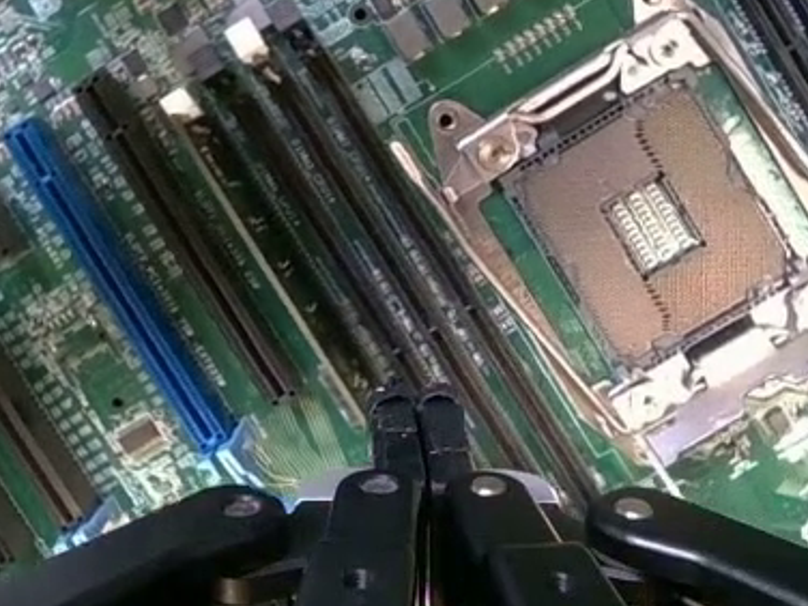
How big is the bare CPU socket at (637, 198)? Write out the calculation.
True span ≈ 5.7 cm
Endpoints: (590, 125), (719, 325)
Apparent span = √((719 − 590)² + (325 − 125)²) = 238 px
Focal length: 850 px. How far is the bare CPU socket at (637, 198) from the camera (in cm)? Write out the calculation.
Distance = focal length × true span ÷ apparent span = 850 × 5.7 ÷ 238 = 20.4 cm
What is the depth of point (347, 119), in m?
0.198
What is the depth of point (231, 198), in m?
0.194
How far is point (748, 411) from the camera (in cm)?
20.5
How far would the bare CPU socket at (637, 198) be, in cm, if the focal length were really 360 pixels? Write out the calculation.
Distance = focal length × true span ÷ apparent span = 360 × 5.7 ÷ 238 = 8.6 cm
